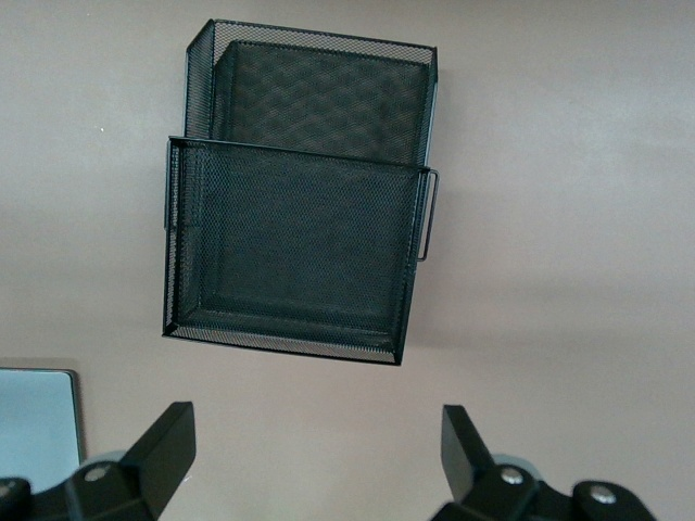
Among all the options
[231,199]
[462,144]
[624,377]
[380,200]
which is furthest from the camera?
[624,377]

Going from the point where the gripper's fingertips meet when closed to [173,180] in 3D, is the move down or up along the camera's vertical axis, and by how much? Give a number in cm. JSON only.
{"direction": "up", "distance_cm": 14.1}

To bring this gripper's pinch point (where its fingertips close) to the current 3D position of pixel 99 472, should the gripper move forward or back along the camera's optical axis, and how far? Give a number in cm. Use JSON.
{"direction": "back", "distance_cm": 5.8}

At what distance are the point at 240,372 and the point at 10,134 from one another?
43.7 centimetres

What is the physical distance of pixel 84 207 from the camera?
1.832 feet

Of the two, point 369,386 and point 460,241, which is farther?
point 369,386

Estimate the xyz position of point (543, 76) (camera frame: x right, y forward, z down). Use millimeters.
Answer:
(239, 515, -230)

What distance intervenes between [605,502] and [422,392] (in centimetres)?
51.7

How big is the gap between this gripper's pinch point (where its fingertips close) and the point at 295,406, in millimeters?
466

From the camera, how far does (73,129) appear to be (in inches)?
21.28

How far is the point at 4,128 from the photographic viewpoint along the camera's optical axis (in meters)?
0.542

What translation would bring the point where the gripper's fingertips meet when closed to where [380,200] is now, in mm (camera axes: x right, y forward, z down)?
(43, 281, -125)

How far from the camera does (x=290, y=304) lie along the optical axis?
0.557m

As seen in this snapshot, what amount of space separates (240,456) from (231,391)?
10.4 centimetres

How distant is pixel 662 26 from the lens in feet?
1.646

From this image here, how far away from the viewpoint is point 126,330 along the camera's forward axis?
0.587m

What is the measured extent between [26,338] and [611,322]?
0.818 meters

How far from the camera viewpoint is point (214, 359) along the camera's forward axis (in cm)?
59.2

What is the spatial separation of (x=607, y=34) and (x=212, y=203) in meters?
0.517

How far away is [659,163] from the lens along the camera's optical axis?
0.529m

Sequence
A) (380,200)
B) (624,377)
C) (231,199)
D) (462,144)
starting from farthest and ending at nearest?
(624,377) > (462,144) > (231,199) > (380,200)

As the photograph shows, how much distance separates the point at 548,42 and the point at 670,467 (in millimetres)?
611

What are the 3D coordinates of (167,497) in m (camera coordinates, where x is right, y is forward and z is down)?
(-0.056, 0.127, 0.072)

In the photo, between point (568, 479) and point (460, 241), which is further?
point (568, 479)

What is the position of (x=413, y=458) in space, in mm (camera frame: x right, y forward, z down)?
(92, 609, 286)

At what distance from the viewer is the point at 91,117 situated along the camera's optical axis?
53.8 centimetres

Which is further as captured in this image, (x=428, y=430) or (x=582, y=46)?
(x=428, y=430)
